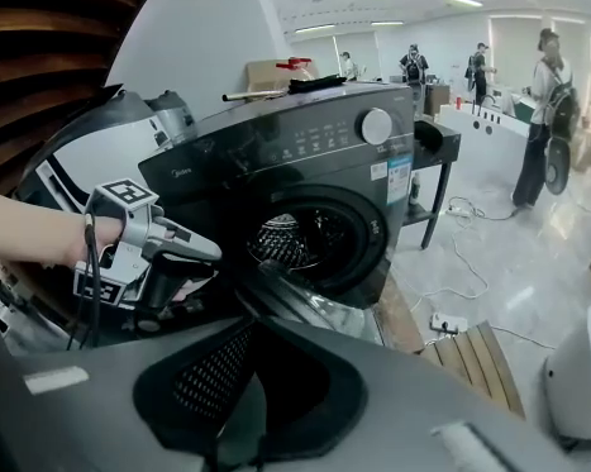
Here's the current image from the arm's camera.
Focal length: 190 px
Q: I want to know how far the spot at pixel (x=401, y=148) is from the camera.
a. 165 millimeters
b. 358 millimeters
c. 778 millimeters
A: b. 358 millimeters
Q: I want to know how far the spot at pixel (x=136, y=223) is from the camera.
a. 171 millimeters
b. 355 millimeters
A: a. 171 millimeters
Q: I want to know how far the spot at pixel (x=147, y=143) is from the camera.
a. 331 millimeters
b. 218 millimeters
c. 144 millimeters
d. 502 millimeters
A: d. 502 millimeters
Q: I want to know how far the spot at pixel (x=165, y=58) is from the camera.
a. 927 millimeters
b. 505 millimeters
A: a. 927 millimeters
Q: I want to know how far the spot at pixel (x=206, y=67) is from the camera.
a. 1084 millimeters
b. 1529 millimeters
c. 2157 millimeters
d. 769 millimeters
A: a. 1084 millimeters
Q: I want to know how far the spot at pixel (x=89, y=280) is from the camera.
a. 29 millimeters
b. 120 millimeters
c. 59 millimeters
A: b. 120 millimeters
